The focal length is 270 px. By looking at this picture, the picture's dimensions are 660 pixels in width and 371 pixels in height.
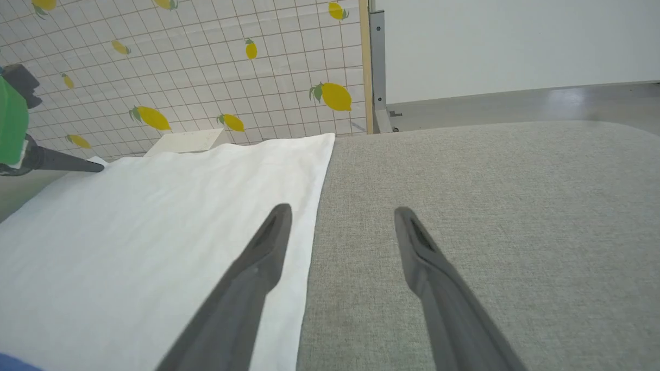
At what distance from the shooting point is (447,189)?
220 millimetres

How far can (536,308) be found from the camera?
0.14 m

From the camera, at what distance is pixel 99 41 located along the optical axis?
2.321 feet

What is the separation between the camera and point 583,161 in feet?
0.75

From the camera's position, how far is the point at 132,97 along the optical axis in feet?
2.68

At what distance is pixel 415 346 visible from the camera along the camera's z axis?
5.37 inches

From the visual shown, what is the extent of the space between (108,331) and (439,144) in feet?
1.02

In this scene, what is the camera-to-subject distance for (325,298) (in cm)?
16.3

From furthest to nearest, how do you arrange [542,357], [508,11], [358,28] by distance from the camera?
[508,11]
[358,28]
[542,357]

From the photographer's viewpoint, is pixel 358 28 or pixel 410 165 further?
pixel 358 28

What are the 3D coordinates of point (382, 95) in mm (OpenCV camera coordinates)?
(183, -313, 937)

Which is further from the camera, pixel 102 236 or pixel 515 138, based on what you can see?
pixel 515 138

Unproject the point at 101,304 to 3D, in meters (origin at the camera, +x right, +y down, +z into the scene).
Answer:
(-0.156, 0.082, 0.178)

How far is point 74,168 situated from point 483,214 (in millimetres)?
444

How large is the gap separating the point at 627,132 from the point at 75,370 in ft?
1.67

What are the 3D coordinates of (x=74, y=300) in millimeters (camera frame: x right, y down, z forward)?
(-183, 82, 184)

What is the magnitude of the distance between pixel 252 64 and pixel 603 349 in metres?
0.81

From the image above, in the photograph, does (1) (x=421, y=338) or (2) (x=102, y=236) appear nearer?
(1) (x=421, y=338)

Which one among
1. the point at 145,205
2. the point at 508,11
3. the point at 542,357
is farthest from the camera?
the point at 508,11

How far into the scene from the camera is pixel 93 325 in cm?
16.8

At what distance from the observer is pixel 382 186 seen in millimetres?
234

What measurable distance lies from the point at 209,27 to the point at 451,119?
821mm

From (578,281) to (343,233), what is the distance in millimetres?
145
